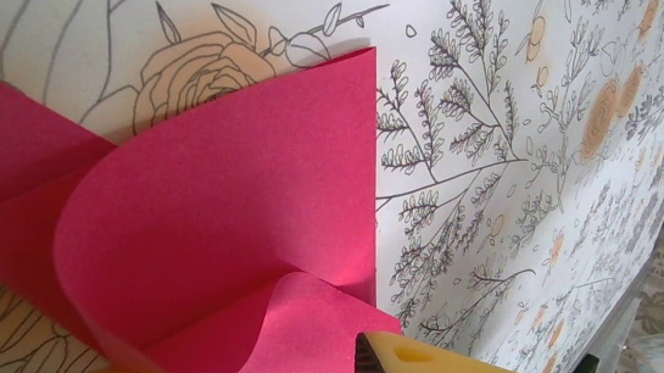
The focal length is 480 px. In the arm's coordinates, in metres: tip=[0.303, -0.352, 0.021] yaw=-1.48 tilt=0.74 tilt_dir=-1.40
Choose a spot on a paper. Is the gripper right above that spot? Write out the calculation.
Paper: pixel (158, 245)
Spot straight below the gripper: (266, 337)
Gap right in the image ~ -0.020 m
Gap up in the image ~ 0.030 m
Image right, in the arm's axes = (cos(yaw), sin(yaw)) = (cos(-1.48), sin(-1.48)) = (0.091, -0.996)
Image up, in the arm's axes = (-sin(yaw), cos(yaw)) = (0.996, 0.091)
Move = gap right * image right + gap up * image up = -0.020 * (0.091, -0.996) + 0.030 * (0.996, 0.091) = (0.028, 0.023) m
Target = tip + move = (0.303, -0.352) + (0.028, 0.023) = (0.331, -0.329) m
Distance to move = sqrt(0.028**2 + 0.023**2) = 0.036 m
Lined up (within 0.02 m)? 0.036 >= 0.02, so no
